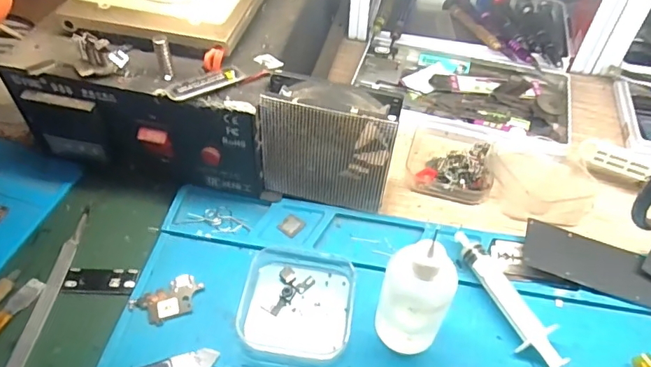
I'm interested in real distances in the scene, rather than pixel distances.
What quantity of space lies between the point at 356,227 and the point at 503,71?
0.215 m

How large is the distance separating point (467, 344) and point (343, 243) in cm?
9.6

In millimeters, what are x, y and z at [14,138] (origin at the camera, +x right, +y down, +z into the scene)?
(-236, -34, 378)

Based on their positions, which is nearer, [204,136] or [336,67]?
[204,136]

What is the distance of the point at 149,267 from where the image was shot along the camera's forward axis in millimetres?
308

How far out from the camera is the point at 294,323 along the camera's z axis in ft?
0.942

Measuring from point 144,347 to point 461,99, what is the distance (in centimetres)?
30.1

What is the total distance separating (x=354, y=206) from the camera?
336 millimetres

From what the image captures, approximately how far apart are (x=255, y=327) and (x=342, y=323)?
1.95 inches

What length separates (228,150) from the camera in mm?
306

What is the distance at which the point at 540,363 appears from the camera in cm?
27.5

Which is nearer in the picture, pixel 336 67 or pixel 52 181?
pixel 52 181

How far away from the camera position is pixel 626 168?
0.344 meters

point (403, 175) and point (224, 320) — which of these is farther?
point (403, 175)

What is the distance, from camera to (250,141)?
0.300 metres

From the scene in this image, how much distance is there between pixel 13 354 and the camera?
0.893ft

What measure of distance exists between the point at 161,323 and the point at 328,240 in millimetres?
112

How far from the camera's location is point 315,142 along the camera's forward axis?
11.77 inches

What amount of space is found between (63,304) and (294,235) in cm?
14.2

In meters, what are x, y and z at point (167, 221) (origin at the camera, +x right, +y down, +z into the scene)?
(-0.104, 0.025, 0.327)

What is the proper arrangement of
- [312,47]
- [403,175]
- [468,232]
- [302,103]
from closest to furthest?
[302,103], [468,232], [403,175], [312,47]

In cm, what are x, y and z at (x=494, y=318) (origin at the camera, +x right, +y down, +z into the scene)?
(9.9, 7.9, 29.3)

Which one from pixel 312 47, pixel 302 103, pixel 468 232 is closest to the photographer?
pixel 302 103
